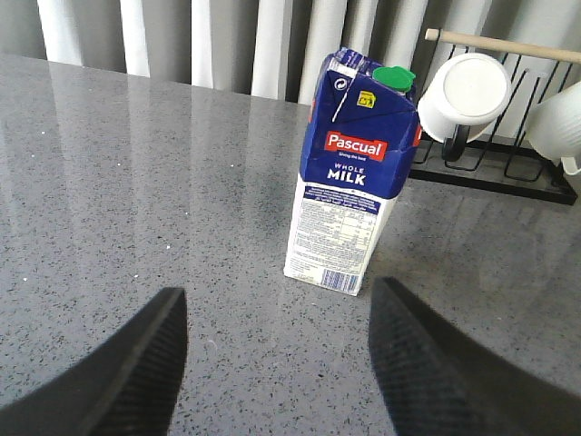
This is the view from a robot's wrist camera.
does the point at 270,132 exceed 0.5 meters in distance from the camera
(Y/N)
Y
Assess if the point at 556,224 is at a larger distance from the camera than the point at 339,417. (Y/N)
Y
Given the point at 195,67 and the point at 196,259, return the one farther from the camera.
the point at 195,67
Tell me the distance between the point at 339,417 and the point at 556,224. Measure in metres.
0.405 meters
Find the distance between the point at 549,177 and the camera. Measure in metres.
0.649 meters
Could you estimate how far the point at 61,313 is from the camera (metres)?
0.359 meters
